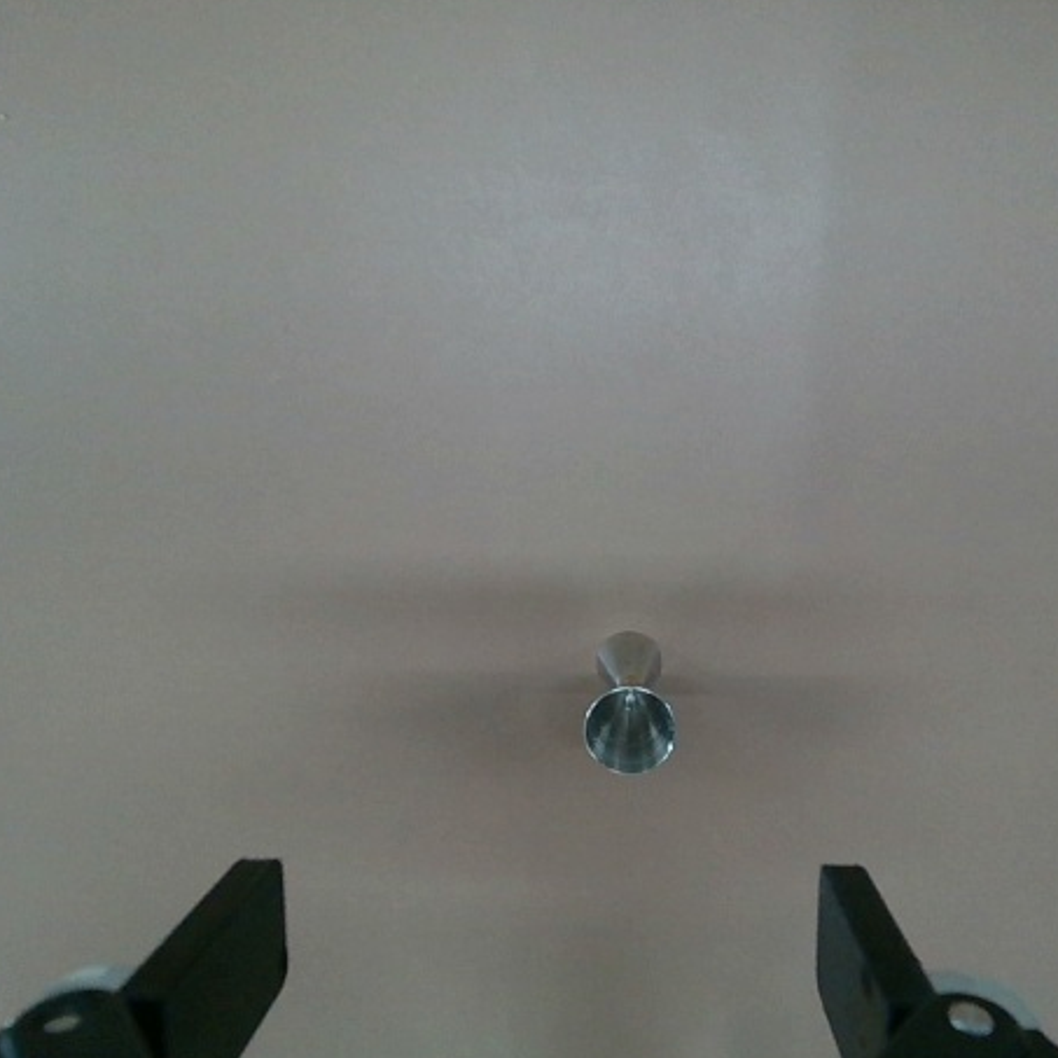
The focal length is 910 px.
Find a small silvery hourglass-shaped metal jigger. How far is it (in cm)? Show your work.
Position in the image: (629, 725)
Endpoints: (594, 701), (666, 701)
Size in pixels = 666 - 594 = 72 px
Physical size ≈ 3.7 cm
Distance = focal length · physical size / size in pixels = 910 · 3.7 / 72 = 46.8 cm
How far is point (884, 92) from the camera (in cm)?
51.8
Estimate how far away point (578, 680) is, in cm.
58.1
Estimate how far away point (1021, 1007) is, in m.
0.62
